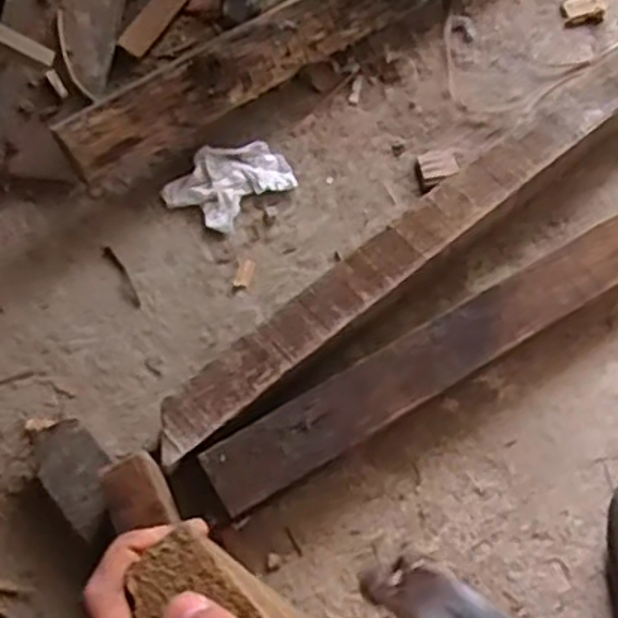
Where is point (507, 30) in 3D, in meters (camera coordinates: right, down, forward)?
(0.221, -0.310, 0.943)

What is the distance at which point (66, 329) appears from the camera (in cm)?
83.4

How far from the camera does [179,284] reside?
84.6 cm

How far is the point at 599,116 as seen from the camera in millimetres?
832

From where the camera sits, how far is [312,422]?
0.732 meters

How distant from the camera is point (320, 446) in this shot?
0.735m

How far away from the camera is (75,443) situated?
74.5 centimetres

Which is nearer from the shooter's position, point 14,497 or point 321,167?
point 14,497

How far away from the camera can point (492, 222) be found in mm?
813

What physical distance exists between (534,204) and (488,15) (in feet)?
0.835

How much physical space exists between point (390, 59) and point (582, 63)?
0.210 metres

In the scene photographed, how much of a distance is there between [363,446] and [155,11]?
544 mm

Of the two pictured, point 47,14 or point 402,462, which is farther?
point 47,14

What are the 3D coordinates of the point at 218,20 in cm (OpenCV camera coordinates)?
(-10.0, -32.0, 94.5)

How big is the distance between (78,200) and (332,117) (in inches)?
10.92

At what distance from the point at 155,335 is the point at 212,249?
0.102m

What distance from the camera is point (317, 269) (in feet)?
2.773

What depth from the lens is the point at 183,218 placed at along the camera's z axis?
2.865ft

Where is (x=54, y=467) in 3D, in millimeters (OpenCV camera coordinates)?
(-215, 134, 737)

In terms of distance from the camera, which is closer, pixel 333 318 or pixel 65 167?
pixel 333 318

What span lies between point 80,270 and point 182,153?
0.551ft
